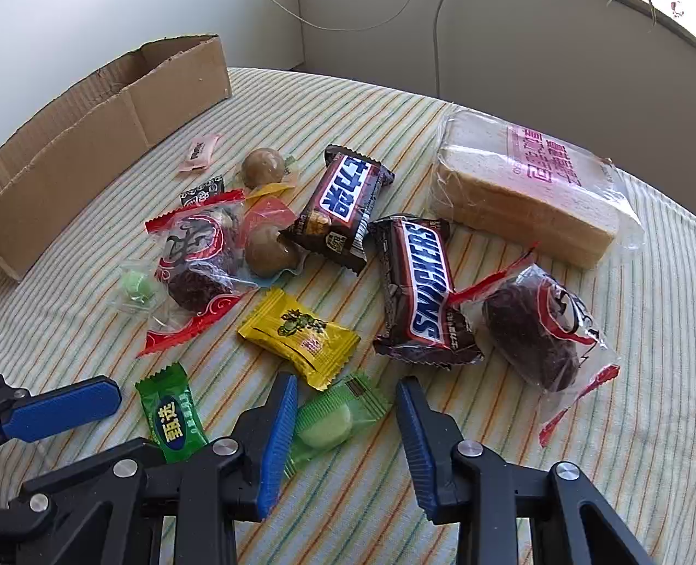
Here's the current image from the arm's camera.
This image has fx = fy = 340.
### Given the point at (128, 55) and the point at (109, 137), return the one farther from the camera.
point at (128, 55)

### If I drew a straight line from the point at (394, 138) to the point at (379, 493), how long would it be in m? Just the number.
0.21

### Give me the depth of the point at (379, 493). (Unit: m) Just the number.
0.10

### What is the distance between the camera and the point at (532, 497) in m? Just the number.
0.06

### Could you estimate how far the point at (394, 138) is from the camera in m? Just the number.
0.21

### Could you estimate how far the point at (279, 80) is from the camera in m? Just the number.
0.28

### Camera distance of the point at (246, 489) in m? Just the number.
0.06

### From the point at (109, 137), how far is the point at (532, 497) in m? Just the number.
0.29

